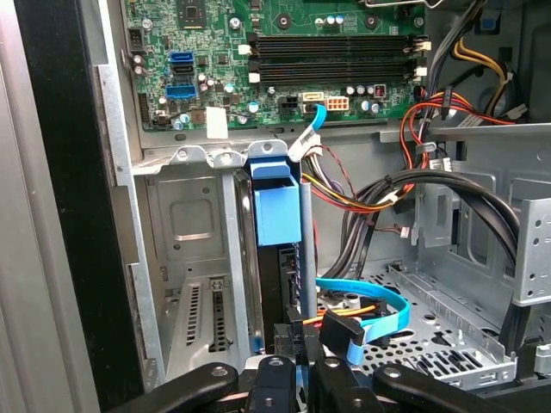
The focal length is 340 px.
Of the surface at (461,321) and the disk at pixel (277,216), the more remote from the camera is the surface at (461,321).
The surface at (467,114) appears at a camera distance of 11.3 in.
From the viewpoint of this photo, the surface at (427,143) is 11.3 in away.
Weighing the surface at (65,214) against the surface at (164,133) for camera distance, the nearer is the surface at (65,214).
